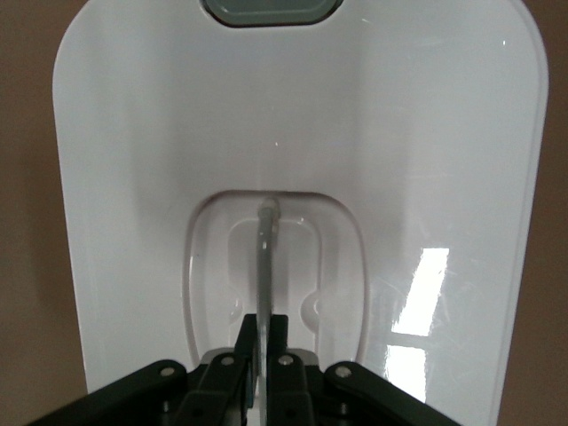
Operator: For the log: distance between the lid at <125, 177> and the spot at pixel <19, 217>? Tell me briefly.
Robot: roughly 29.2 cm
Operator: What depth would a depth sensor at the camera report for the spot at pixel <230, 204>? Answer in a sentence.
Robot: It's about 17.3 cm away.
Operator: Figure out whether the lid at <125, 177> or the spot at pixel <332, 64> is nearer the camera. Answer in a sentence.
Robot: Pretty sure it's the spot at pixel <332, 64>.
